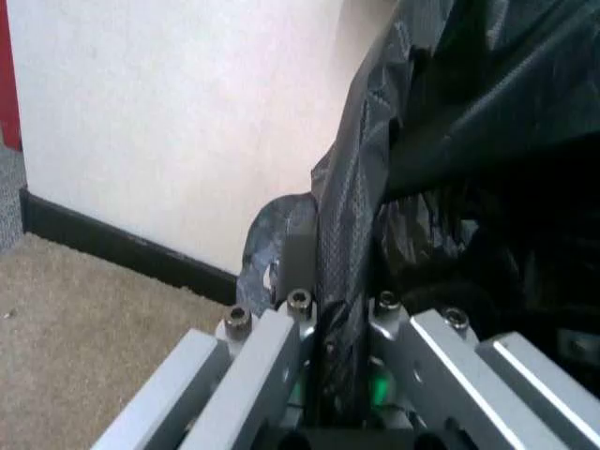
**Checking: how far is point (298,89) from point (350,265), in inches? Format: JSON**
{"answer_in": 12.9}

**What depth would a depth sensor at the camera report for point (381,161), in inches? Format: JSON**
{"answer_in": 3.9}

**what depth is point (298,89) at
Report lengths in inches. Format: JSON**
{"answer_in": 15.3}

